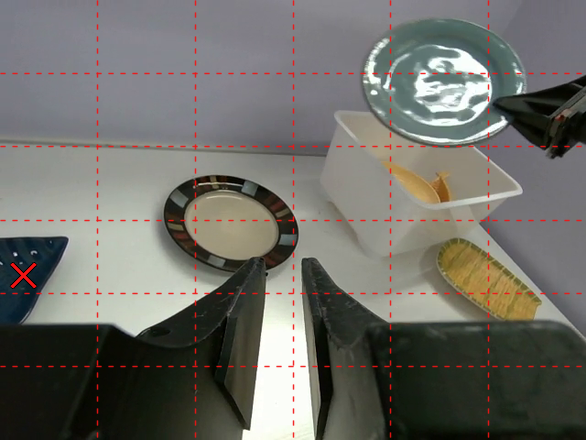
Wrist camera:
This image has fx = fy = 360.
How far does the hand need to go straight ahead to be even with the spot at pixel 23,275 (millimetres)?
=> Approximately 130 millimetres
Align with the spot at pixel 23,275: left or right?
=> Left
